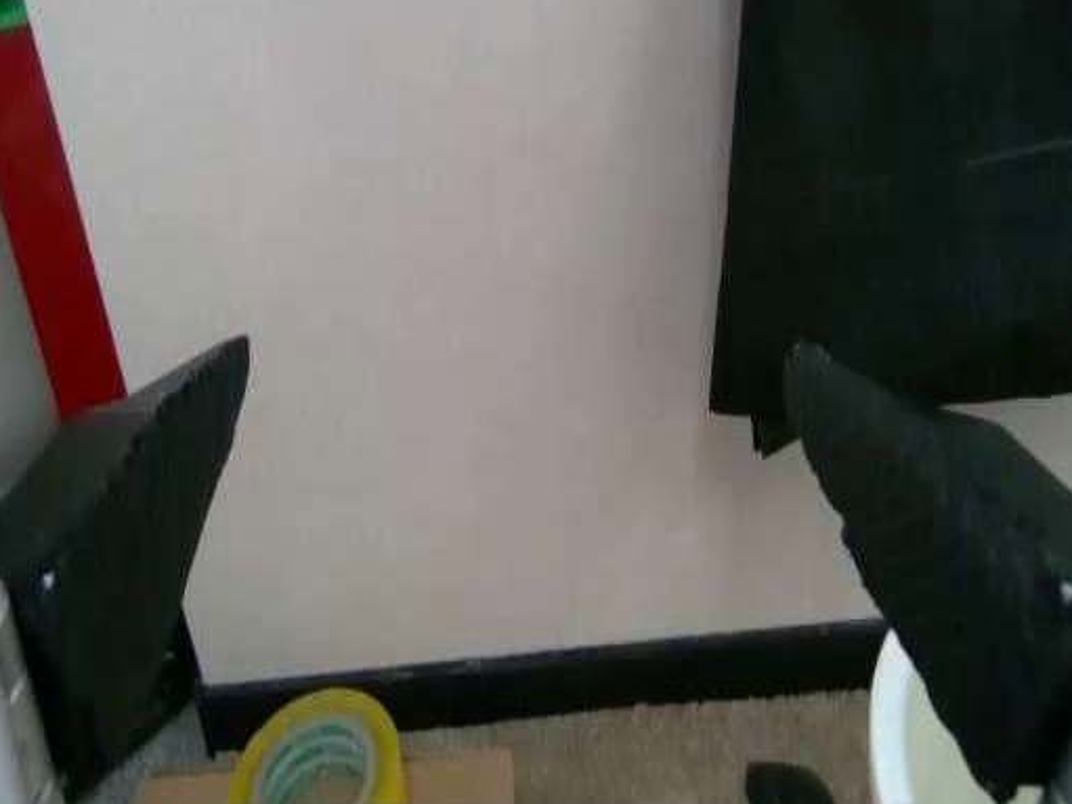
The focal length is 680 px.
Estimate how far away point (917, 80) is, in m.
0.397
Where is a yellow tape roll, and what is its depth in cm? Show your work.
Location: (326, 731)
Edges: (247, 747), (400, 750)
Size in pixels = sqrt((400 - 247)^2 + (750 - 747)^2) = 153 px
Actual size ≈ 11.5 cm
Distance from the camera = focal length * actual size / size in pixels = 680 * 11.5 / 153 = 51.1 cm
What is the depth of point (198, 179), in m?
0.482
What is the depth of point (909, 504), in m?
0.091
